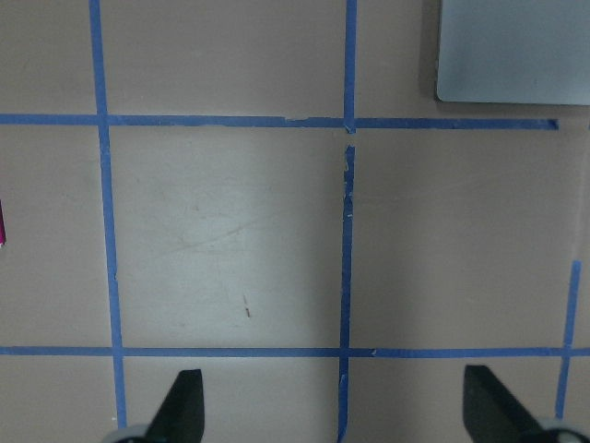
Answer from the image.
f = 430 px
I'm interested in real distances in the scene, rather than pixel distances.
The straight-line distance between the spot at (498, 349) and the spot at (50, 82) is 53.3 cm.
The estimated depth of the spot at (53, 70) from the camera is 40.7 cm.
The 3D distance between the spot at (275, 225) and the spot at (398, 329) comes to 17.3 cm.
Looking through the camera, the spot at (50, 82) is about 40.9 cm away.
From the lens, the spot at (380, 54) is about 41.0 cm away.
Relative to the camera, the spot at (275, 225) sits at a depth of 43.7 cm.
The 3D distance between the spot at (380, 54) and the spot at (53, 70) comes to 31.3 cm.
